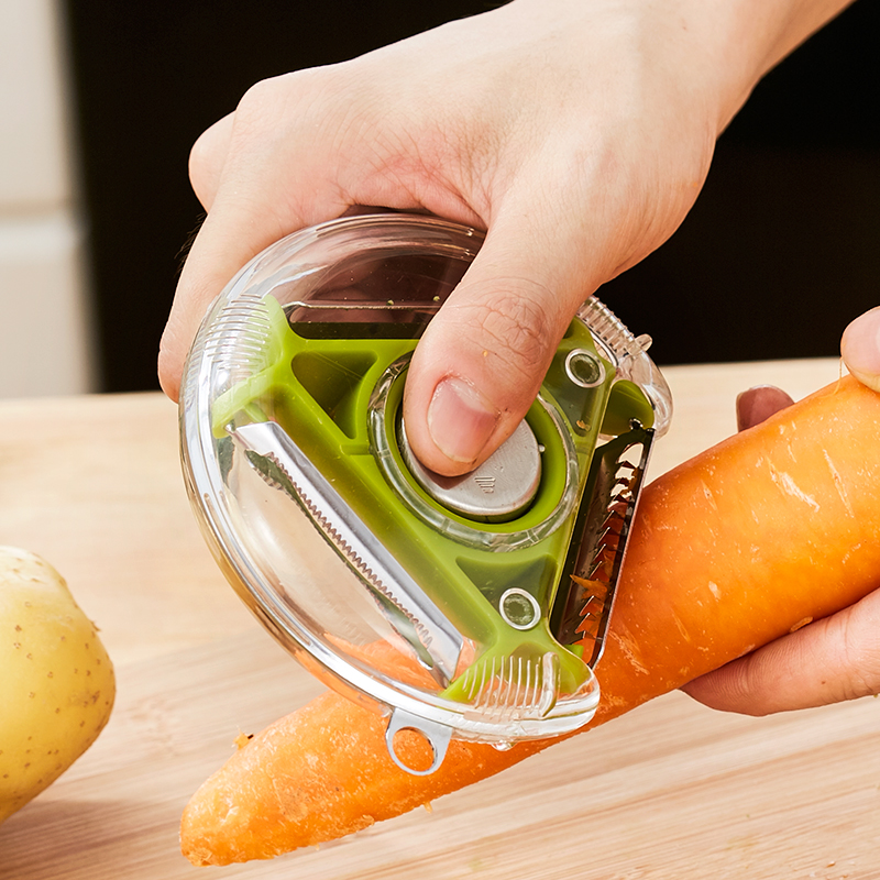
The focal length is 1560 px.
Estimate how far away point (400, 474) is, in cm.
26.8
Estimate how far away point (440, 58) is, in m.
0.35
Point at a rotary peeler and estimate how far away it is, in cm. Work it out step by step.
Position in the image: (400, 526)
Edge pixels: (251, 262), (581, 724)
Span in pixels = sqrt((581 - 251)^2 + (724 - 262)^2) = 568 px
True span: about 9.7 cm
Depth = focal length * true span / span in pixels = 1560 * 9.7 / 568 = 26.6 cm
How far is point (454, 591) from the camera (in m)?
0.26
